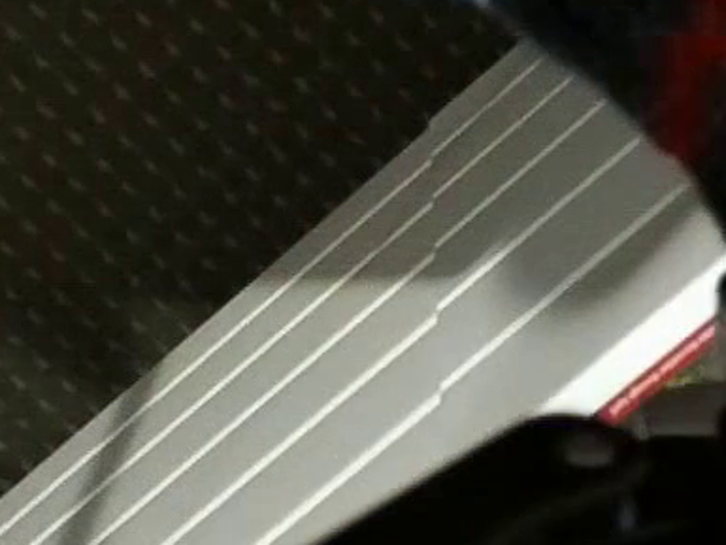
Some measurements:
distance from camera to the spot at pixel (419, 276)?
674 millimetres.
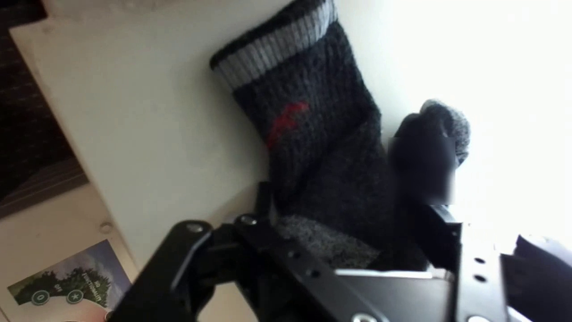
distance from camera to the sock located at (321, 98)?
149 millimetres.
